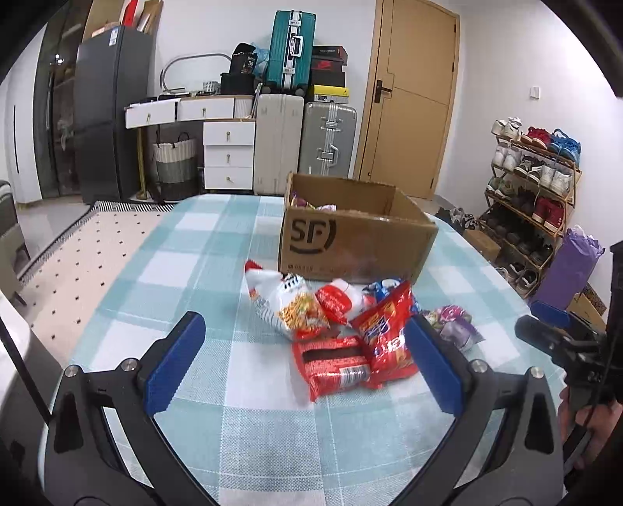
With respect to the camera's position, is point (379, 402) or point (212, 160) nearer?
point (379, 402)

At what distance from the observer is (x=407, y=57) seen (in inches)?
80.01

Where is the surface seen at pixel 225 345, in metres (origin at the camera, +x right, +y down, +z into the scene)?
(-0.094, 0.118, 0.264)

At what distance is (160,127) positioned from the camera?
5.924ft

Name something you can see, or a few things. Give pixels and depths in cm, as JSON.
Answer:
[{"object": "teal-and-white checked tablecloth", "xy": [194, 241], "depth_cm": 44.9}, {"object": "brown cardboard box", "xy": [361, 249], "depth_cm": 34.6}]

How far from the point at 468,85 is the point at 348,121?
83.16 inches

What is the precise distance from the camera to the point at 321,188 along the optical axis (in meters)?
0.48

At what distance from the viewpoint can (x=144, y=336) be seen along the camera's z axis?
24.5 cm

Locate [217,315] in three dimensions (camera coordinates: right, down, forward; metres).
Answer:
(-0.117, 0.092, 0.303)

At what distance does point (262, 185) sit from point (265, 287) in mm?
1948

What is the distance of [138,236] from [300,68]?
1.88 metres

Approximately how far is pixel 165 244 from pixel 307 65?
1.98m

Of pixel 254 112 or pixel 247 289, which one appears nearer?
pixel 247 289

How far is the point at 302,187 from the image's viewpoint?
0.48 m

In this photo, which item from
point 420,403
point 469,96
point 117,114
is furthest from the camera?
point 469,96

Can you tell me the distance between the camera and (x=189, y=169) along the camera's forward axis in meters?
1.95

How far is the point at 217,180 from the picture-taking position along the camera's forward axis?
202.1cm

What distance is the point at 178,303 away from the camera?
1.011 feet
